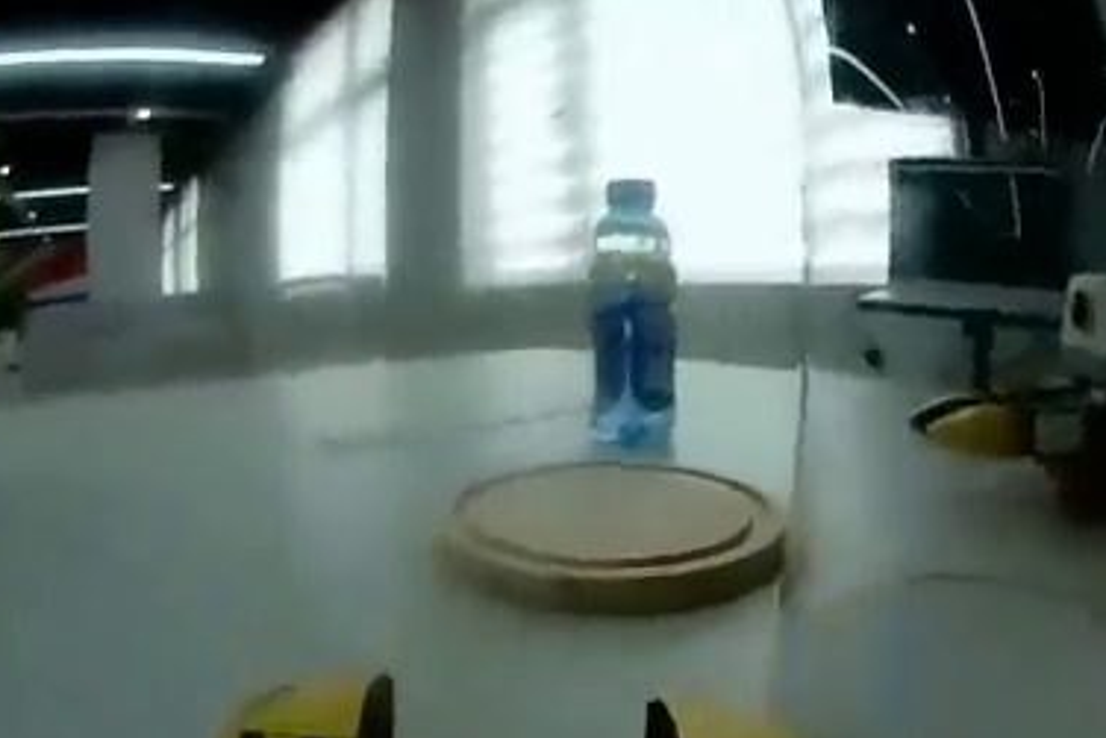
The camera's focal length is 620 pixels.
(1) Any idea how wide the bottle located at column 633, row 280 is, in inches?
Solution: roughly 2.5 inches
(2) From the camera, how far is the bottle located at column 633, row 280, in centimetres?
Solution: roughly 47.6 centimetres
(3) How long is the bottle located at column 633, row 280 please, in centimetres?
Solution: roughly 21.6 centimetres
